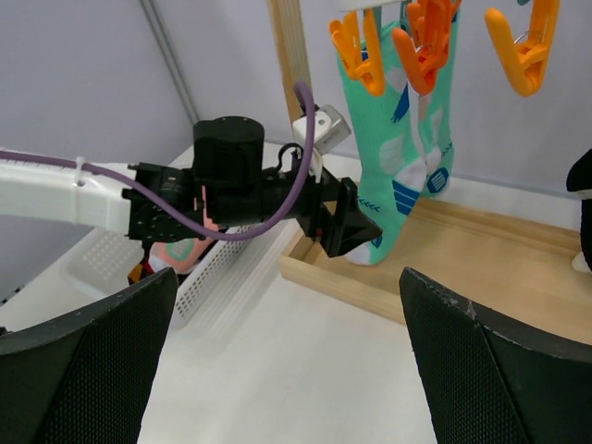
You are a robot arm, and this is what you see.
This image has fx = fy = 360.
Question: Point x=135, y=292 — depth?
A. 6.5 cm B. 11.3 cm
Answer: B

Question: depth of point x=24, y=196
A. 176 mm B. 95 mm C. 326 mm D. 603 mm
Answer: C

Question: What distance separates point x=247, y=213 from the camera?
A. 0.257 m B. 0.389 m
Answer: B

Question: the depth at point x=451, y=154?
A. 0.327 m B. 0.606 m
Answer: B

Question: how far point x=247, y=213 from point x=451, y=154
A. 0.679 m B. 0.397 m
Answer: B

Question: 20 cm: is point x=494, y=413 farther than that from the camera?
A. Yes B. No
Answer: B

